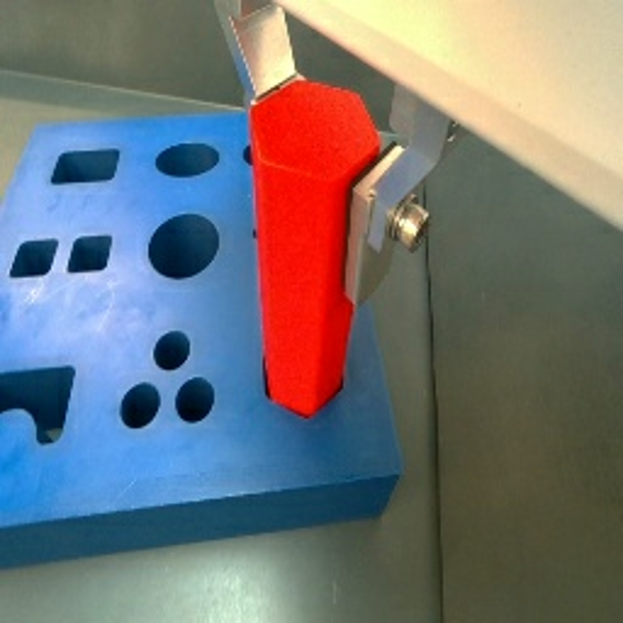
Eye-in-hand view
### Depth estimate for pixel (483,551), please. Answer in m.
0.185 m from the camera.

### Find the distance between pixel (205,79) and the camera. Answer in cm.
It's roughly 39.2 cm from the lens.

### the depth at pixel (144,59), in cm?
It's 39.2 cm away.

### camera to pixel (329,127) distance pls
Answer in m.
It's about 0.119 m away.

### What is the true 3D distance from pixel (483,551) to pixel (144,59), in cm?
roughly 43.4 cm

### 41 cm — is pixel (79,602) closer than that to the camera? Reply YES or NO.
YES

